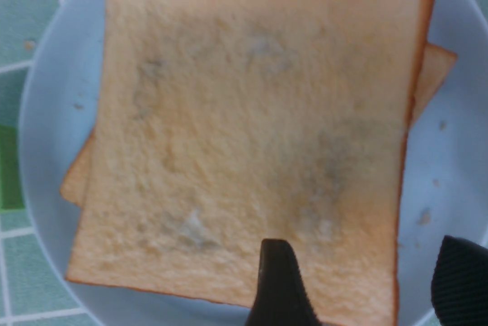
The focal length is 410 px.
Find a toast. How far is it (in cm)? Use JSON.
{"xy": [254, 114], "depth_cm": 14.2}
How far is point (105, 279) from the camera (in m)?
0.15
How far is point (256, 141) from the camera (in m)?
0.14
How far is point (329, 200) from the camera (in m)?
0.14
